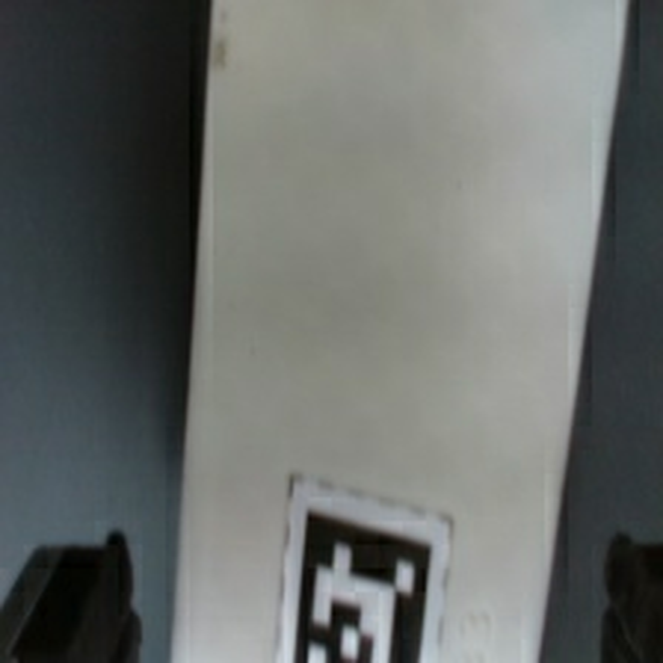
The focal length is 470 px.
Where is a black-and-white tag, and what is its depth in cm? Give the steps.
Location: (365, 575)
Edges: (284, 570), (443, 584)
Size in the image = √((443 − 284)² + (584 − 570)²) = 160 px
Real size ≈ 2.6 cm
Depth = focal length × real size / size in the image = 470 × 2.6 / 160 = 7.6 cm
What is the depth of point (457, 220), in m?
0.073
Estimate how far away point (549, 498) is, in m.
0.076
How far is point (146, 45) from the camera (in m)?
0.096
